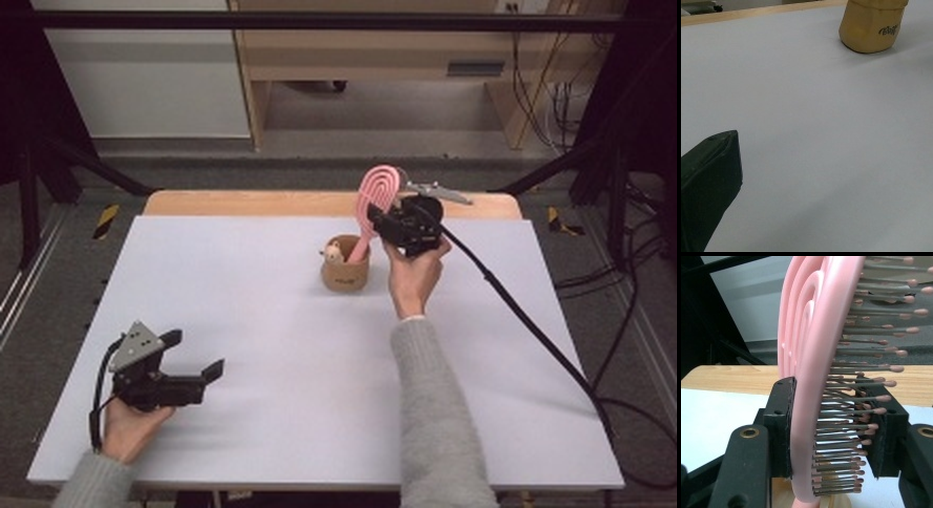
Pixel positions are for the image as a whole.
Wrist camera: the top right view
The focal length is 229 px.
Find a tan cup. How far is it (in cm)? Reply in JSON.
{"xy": [872, 24], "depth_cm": 28.9}
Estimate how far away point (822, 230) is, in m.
0.143
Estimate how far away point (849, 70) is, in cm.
28.3
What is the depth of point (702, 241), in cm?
6.6
